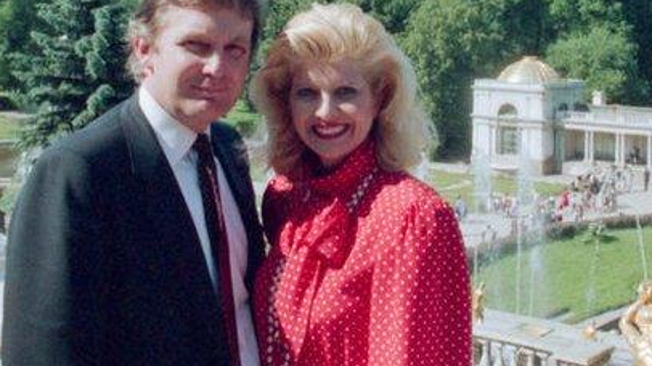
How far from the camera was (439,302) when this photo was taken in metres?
2.34

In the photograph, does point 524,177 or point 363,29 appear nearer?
point 363,29

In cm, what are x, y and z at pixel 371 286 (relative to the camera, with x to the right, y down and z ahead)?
(11, 23, 243)

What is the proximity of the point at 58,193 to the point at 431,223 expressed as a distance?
795 millimetres

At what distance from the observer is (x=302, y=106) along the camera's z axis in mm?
2662

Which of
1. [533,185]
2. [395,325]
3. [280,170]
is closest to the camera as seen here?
[395,325]

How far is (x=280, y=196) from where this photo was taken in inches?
110

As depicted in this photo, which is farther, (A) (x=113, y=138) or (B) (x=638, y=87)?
(B) (x=638, y=87)

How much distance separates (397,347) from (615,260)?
2924 centimetres

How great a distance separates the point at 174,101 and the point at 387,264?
666mm

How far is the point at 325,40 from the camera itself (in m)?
2.58

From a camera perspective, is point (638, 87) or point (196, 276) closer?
point (196, 276)

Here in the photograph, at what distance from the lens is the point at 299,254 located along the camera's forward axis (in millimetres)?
2553

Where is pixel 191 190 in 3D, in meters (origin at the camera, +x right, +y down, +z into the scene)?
(-0.32, 0.01, 2.64)

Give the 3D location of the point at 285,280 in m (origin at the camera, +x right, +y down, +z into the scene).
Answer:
(-0.09, 0.23, 2.57)

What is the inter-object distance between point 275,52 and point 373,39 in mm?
264

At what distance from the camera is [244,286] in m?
2.75

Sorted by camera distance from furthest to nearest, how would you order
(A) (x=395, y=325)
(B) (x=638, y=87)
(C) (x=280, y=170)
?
(B) (x=638, y=87), (C) (x=280, y=170), (A) (x=395, y=325)

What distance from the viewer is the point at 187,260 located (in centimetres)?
252

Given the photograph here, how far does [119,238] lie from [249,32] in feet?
1.98

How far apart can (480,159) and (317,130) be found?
47318 millimetres

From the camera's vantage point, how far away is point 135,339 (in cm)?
247

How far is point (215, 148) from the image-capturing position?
111 inches
